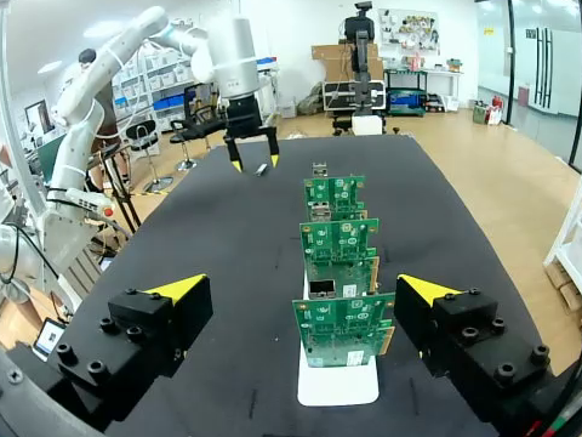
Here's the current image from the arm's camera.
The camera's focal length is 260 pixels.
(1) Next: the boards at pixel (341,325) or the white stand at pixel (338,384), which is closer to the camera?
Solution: boards
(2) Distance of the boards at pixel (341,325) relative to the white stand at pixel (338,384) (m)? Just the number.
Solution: 0.1
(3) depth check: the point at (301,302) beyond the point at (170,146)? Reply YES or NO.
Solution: NO
